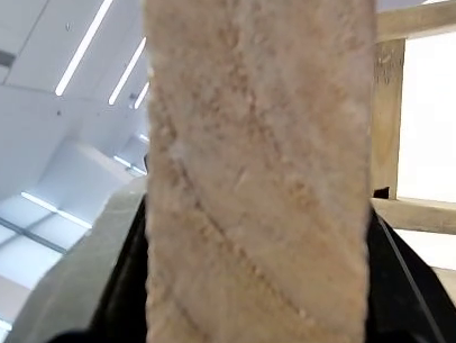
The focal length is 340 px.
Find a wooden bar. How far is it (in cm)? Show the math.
Pixel: (260, 15)
Edge pixels: (151, 139), (367, 139)
Size in pixels = 367 − 151 = 216 px
Real size ≈ 3.7 cm
Depth = focal length × real size / size in pixels = 340 × 3.7 / 216 = 5.8 cm
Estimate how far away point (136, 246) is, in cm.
6.5
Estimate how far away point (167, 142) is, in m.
0.06
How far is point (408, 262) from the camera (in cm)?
6.6
